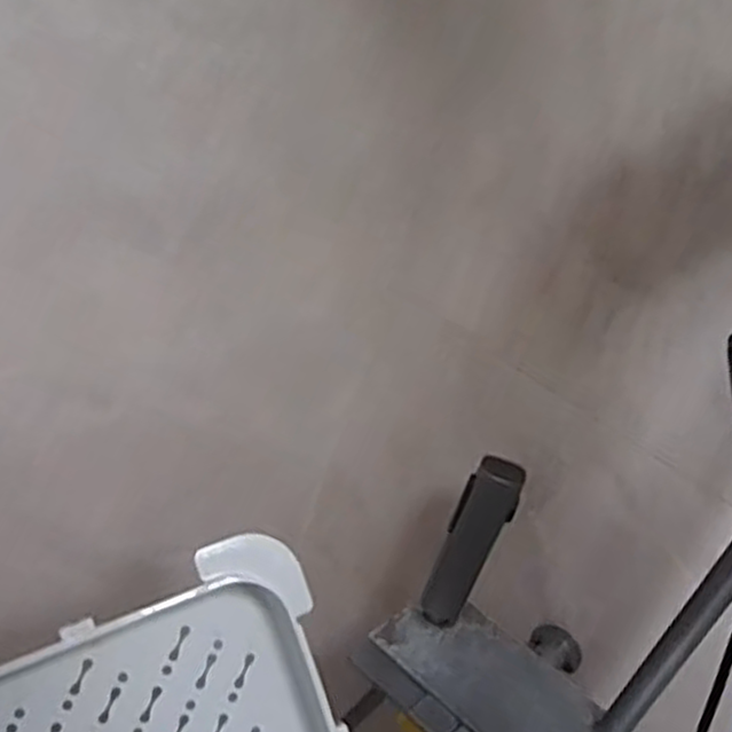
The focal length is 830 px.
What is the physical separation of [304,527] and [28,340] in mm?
443

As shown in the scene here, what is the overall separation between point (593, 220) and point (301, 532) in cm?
44.1

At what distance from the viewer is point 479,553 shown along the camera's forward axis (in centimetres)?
62.0

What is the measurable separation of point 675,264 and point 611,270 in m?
0.047

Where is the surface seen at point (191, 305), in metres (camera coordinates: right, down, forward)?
(-0.119, -0.040, 0.567)

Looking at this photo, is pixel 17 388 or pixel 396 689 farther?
pixel 396 689

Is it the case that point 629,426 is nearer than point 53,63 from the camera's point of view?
No

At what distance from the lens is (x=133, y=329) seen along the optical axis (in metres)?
0.536

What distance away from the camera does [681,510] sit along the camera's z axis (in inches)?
24.00

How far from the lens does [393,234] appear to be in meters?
0.696

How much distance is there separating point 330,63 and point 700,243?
27.1cm

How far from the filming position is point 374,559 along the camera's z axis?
0.820m

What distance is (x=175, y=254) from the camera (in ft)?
1.741

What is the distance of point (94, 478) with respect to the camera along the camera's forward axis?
1.899 feet

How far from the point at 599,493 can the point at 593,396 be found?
80 millimetres

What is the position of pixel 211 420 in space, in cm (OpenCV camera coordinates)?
(-12.3, 4.5, 65.1)

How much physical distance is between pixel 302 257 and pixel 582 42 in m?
0.242

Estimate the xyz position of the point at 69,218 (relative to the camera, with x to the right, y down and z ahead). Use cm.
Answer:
(-16.2, -7.9, 45.9)

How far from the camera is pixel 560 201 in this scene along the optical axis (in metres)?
0.628

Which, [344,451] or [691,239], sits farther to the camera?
[344,451]

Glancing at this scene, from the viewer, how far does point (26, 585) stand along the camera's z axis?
573 mm

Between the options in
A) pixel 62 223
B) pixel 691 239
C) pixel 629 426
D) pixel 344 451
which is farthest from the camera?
pixel 344 451

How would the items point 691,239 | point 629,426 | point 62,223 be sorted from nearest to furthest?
point 62,223 < point 691,239 < point 629,426
